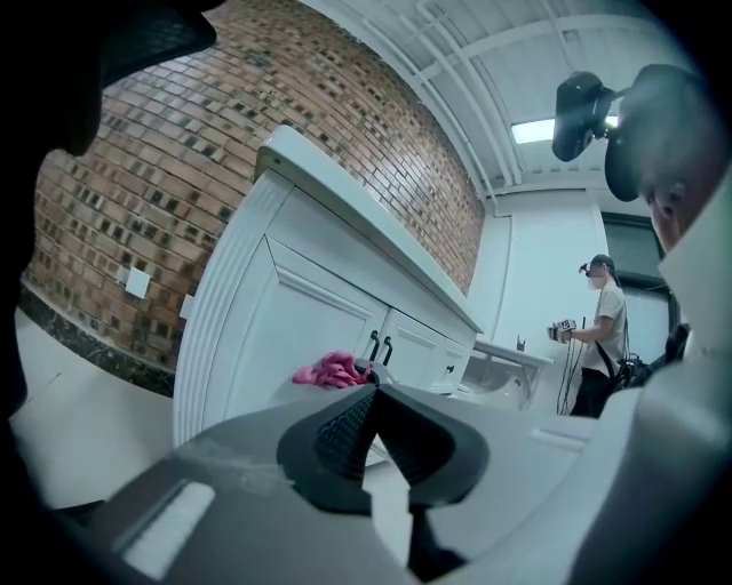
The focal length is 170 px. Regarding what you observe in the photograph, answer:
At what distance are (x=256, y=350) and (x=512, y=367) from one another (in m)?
1.460

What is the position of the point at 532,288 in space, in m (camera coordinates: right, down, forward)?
(1.560, -0.056, 1.318)

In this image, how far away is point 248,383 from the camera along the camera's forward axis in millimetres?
221

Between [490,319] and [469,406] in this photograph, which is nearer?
[469,406]

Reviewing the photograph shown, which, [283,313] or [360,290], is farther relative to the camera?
[360,290]

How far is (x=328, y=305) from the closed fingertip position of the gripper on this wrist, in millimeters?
209

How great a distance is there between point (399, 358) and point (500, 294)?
1.654 m

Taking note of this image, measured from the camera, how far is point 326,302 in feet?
0.967

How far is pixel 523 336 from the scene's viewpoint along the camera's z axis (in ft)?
4.058

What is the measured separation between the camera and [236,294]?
0.660 feet

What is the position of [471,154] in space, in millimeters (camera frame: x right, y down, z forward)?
(1119, -1561, 1453)

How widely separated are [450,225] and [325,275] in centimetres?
144.7

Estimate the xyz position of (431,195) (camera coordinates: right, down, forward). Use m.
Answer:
(0.459, -0.750, 1.172)

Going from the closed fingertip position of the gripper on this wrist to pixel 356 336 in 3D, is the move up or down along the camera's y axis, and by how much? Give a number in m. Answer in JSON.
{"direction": "down", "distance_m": 0.033}

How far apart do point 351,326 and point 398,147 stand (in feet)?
3.960

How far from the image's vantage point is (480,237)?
6.132 ft

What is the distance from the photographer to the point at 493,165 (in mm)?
1599

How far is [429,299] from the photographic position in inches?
18.68

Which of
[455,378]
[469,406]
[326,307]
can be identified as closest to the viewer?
[469,406]

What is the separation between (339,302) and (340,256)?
0.082 meters

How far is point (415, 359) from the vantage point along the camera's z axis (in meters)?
0.477

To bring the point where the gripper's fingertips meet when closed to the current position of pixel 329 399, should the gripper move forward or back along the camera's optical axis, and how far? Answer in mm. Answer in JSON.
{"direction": "back", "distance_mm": 26}

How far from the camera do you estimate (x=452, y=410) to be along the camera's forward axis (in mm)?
68

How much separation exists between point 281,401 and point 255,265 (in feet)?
0.773

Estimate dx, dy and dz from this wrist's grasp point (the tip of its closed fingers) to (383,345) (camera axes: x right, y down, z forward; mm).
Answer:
(20, 64, 273)

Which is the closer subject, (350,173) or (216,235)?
(216,235)

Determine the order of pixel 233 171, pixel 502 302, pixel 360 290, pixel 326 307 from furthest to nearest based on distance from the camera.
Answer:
pixel 502 302, pixel 233 171, pixel 360 290, pixel 326 307
